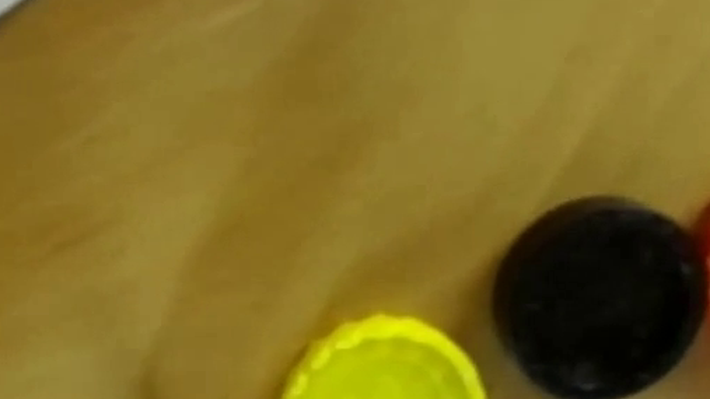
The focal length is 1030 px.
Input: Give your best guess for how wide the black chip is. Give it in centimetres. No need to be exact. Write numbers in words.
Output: Three centimetres
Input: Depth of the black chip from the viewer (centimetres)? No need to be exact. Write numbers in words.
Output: Fifteen centimetres
